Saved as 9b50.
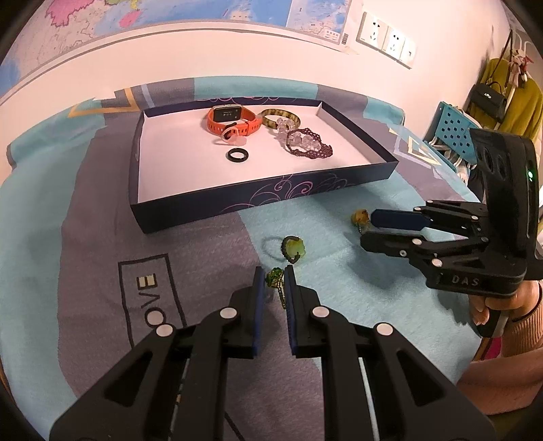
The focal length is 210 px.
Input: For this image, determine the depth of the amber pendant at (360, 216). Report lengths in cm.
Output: That's 18.3 cm.
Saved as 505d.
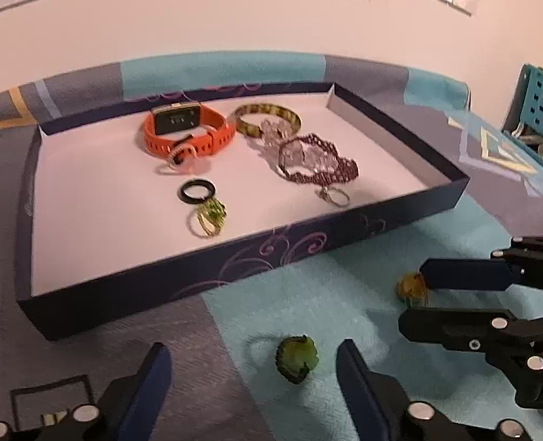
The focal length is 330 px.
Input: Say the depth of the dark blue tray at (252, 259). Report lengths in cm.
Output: Maybe 15.6 cm.
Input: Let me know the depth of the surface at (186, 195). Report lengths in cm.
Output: Depth: 20.0 cm.
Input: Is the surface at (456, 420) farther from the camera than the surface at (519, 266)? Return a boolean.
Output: false
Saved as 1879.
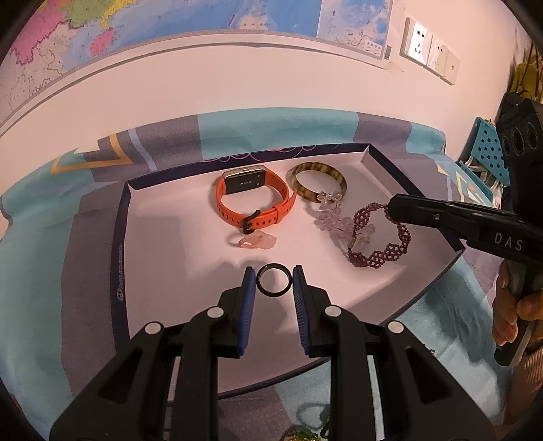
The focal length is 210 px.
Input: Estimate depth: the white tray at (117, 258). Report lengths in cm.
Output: Looks like 11.8 cm.
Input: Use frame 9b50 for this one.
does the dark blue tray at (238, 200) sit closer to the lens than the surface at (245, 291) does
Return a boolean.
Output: false
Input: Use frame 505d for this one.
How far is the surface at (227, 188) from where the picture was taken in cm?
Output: The camera is 21.6 cm from the surface at (227, 188).
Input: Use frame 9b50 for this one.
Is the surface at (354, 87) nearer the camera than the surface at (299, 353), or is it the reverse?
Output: the surface at (299, 353)
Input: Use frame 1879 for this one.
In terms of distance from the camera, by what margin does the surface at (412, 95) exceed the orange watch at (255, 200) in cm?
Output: I'd say 11.2 cm.
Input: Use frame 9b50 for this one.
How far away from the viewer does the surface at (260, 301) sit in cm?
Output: 8.9 cm or so.
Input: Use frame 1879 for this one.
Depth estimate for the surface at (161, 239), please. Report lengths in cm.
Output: Depth: 16.0 cm.
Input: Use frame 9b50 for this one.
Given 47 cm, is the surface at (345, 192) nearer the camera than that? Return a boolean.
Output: true
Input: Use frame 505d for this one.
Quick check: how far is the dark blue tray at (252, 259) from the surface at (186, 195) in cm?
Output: roughly 7.1 cm
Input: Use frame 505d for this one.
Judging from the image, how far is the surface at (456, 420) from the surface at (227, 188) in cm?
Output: Approximately 19.1 cm.
